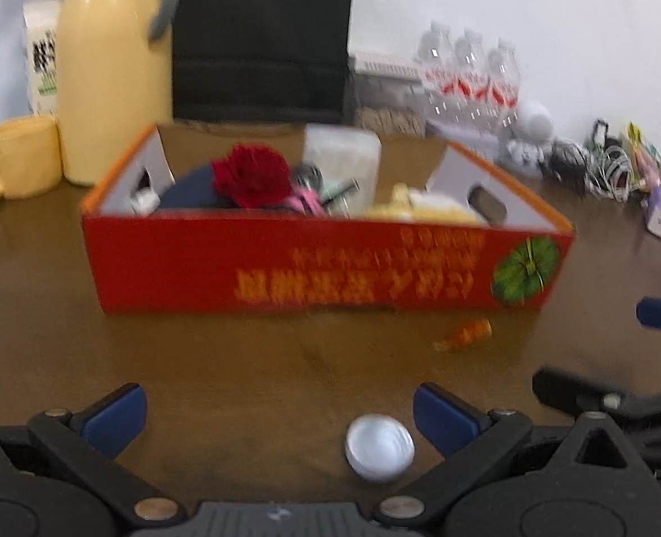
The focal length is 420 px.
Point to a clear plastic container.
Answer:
(342, 155)

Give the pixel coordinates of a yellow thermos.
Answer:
[115, 49]

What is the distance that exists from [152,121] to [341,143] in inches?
8.69

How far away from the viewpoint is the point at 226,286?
9.33 inches

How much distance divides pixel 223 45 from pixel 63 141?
24.1 cm

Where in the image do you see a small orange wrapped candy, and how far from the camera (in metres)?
(463, 338), 0.250 metres

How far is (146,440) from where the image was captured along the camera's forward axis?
0.166 metres

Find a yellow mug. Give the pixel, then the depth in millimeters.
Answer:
[11,164], 347 millimeters

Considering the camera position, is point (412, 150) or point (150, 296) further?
point (412, 150)

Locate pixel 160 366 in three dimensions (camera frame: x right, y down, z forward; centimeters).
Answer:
(-9.0, 5.3, 20.7)

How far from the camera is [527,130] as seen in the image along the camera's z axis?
0.651 metres

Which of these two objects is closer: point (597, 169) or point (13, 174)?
point (13, 174)

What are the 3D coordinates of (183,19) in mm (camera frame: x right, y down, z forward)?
(-183, -332, 459)

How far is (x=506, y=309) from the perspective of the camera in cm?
29.4

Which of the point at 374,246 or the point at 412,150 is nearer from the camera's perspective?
the point at 374,246

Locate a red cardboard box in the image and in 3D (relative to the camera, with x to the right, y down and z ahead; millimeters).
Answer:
[328, 268], at (-1, 0, 242)

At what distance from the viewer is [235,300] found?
0.243m

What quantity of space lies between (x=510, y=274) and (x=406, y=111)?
1.167ft

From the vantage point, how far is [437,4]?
1.908 feet

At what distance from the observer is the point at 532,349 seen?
0.864ft

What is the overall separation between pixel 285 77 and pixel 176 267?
15.33 inches

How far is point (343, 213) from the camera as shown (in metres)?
0.283

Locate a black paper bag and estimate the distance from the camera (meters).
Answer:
[264,21], 0.476 meters
